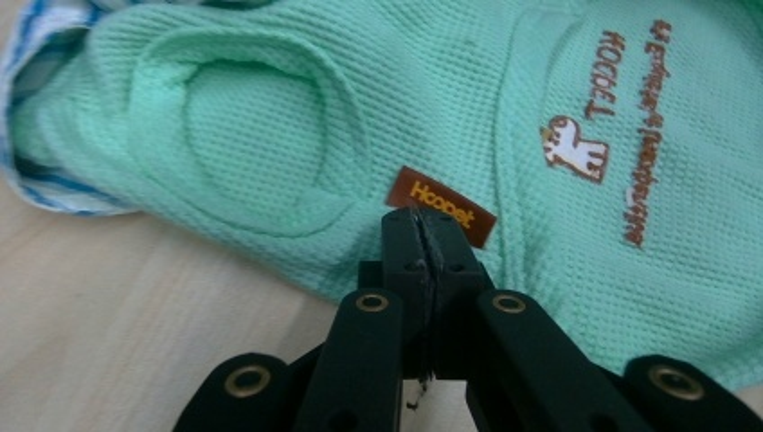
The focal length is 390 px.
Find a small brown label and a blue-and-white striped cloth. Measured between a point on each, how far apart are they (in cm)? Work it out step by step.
Small brown label: at (416, 191), depth: about 10.2 cm
Blue-and-white striped cloth: at (54, 22), depth: about 11.3 cm
Offset across the image: about 11.5 cm
Depth offset = 11.3 - 10.2 = 1.1 cm
Straight-line distance = sqrt(offset across the image^2 + depth offset^2) = sqrt(11.5^2 + 1.1^2) = 11.6 cm
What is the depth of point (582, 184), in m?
0.128
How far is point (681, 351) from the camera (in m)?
0.102
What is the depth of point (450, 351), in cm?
7.7
